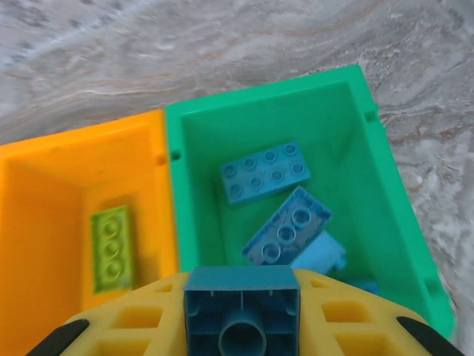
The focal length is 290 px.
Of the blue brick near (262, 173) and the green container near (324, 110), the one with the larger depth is the blue brick.
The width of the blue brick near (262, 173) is 3 cm.
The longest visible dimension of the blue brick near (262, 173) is 6 cm.
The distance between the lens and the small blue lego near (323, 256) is 18 cm.
